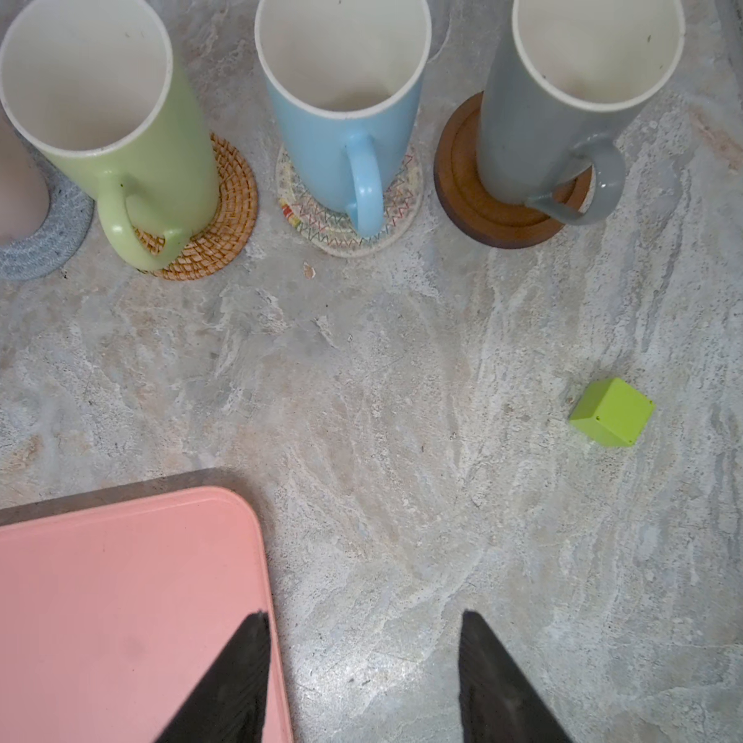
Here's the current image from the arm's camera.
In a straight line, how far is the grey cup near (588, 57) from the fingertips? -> Around 29.9 cm
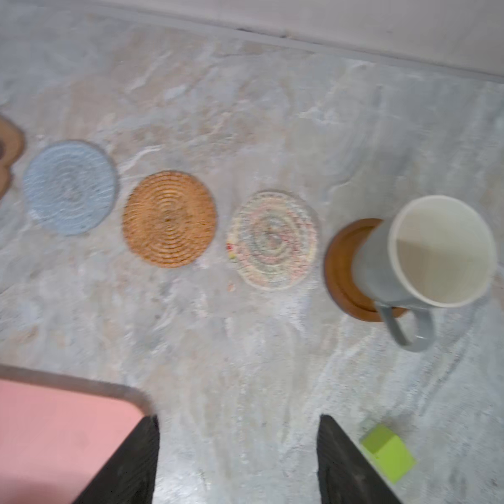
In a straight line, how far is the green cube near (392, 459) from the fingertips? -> Around 25.8 cm
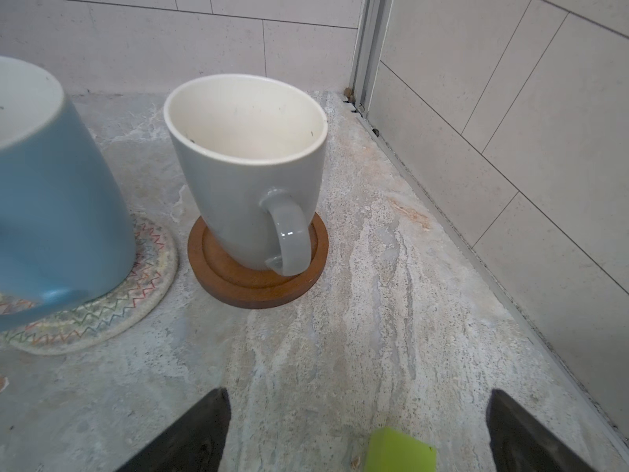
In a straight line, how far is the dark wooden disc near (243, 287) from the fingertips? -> Around 12.5 cm
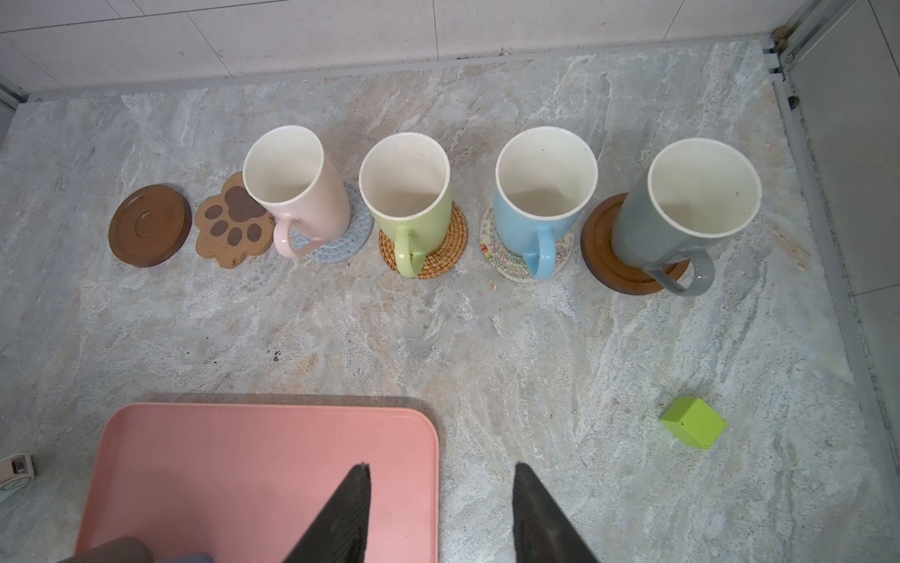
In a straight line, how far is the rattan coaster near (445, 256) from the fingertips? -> Around 29.0 cm
